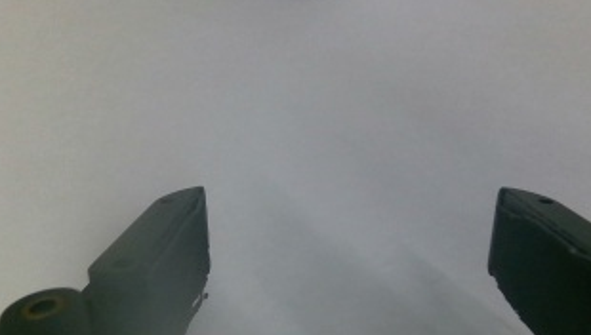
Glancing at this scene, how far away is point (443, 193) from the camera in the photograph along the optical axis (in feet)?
0.461

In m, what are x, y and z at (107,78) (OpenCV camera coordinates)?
(-0.078, -0.037, 0.177)

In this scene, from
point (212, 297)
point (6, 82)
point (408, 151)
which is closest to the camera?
point (212, 297)

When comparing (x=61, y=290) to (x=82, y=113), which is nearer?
(x=61, y=290)

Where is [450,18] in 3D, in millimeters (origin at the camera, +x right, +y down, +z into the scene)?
(70, -68, 187)

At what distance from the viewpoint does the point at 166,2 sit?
0.202 m

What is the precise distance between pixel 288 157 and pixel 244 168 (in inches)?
0.64

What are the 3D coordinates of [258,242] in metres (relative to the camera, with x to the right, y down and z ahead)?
(-0.012, 0.025, 0.135)

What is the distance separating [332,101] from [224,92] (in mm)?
44

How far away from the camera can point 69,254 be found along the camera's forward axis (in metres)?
0.137

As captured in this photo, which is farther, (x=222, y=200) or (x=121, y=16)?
(x=121, y=16)

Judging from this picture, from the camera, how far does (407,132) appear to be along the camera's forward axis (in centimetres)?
15.5

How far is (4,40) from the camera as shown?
193 millimetres

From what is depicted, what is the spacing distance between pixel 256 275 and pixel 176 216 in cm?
5.3

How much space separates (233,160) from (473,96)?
0.319ft

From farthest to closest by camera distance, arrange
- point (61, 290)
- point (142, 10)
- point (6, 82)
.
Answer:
point (142, 10)
point (6, 82)
point (61, 290)

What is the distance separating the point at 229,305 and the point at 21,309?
6.9 centimetres

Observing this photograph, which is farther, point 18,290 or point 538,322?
point 18,290

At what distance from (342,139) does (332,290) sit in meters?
0.057

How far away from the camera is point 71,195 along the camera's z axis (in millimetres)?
148

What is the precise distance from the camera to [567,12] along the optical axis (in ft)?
0.607

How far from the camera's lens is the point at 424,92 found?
165mm

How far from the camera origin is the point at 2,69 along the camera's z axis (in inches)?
7.23
